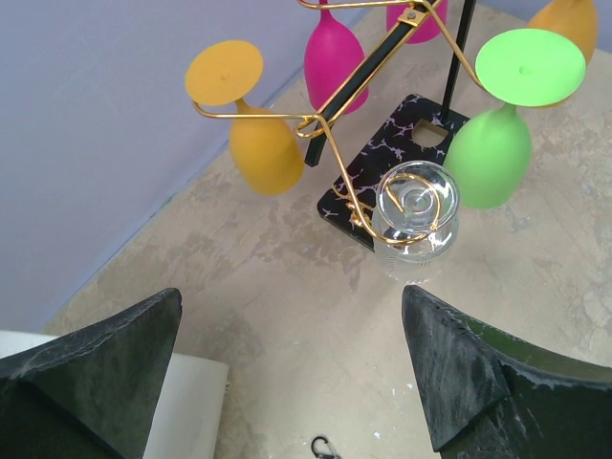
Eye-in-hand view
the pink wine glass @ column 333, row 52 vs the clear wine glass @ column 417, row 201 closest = The clear wine glass.
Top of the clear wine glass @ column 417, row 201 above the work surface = 28.4 cm.
